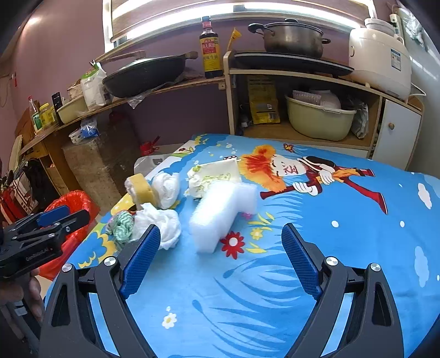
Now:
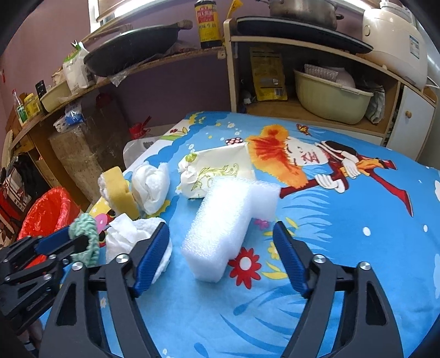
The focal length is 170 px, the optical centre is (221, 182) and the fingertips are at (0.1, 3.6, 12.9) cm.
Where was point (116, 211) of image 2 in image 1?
[138, 206]
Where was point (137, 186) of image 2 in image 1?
[157, 187]
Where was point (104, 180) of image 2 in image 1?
[131, 182]
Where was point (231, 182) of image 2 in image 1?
[222, 183]
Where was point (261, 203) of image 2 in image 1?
[244, 200]
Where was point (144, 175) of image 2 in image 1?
[162, 179]
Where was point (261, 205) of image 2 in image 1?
[245, 201]
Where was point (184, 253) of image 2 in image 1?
[189, 235]
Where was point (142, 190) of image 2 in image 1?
[161, 190]
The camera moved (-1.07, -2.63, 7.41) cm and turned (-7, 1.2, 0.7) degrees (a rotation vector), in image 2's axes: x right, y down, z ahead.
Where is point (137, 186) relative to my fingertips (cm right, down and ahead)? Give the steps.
Match in image 1: (157, 187)
Lens distortion: small
Corrected for the turn = (157, 187) rotated by (7, -1.2, -0.7) degrees = (153, 167)
Disparity in y = 167 - 186 = -19 px
Pixels from centre = 167 - 182 = -15 px
Depth = (focal length * move down - pixels from centre * move ahead) / disparity = (170 * (-2.63) - (-15) * 7.41) / (-19) = (-447.1 - (-111.15)) / (-19) = -335.95 / (-19) = 17.7 cm
Right of the camera ~ -9.5 cm
Down from the camera ~ 0.5 cm
From the fingertips = (right, down, depth) - fingertips = (-9.5, 0.5, 17.7) - (0.1, 3.6, 12.9) = (-9.6, -3.1, 4.8) cm
If I closed now, would that point be between the fingertips? no
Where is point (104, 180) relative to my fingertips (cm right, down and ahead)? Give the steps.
Match in image 1: (131, 182)
Lens distortion: too large to triangulate
Depth ~ 17.1 cm
Right of the camera ~ -14.2 cm
Down from the camera ~ -0.2 cm
From the fingertips = (right, down, depth) - fingertips = (-14.2, -0.2, 17.1) - (0.1, 3.6, 12.9) = (-14.3, -3.8, 4.2) cm
If I closed now, would that point be between the fingertips? no
